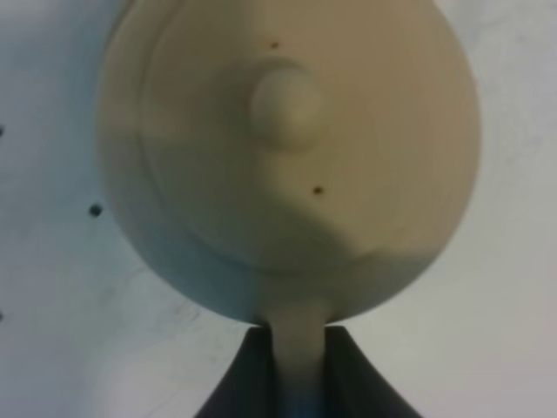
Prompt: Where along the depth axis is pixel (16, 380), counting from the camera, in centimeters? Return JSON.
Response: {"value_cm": 23.6}

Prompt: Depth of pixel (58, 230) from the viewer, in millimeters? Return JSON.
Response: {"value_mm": 236}

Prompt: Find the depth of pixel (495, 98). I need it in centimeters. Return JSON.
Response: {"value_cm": 23.6}

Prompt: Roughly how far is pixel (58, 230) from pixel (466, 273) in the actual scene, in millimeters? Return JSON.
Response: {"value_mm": 183}

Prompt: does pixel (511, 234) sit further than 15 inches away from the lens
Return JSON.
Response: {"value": false}

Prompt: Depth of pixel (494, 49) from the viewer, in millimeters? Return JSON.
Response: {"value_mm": 235}

